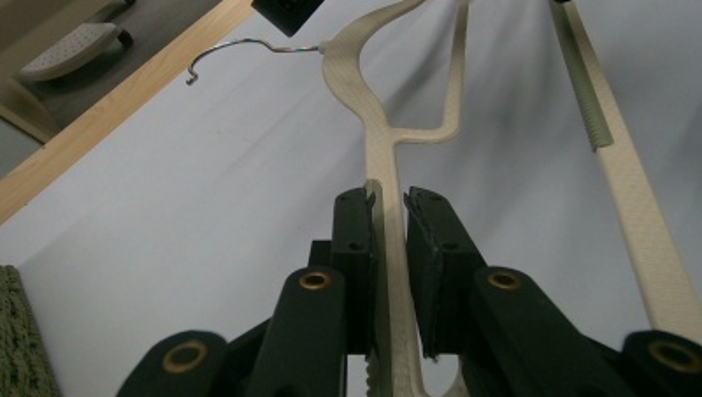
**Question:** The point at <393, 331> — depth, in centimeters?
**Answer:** 8.2

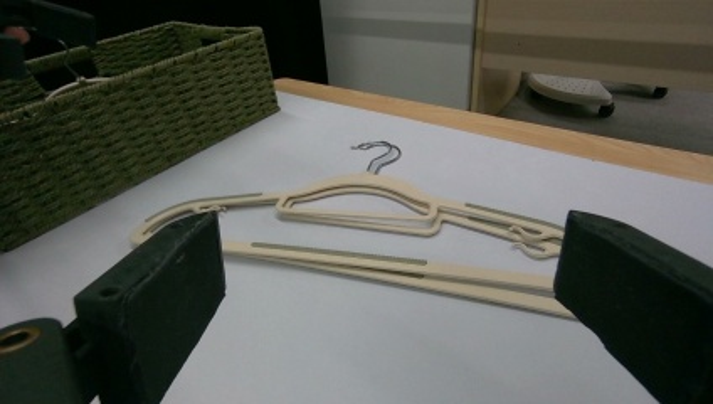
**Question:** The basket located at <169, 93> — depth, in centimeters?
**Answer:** 43.7

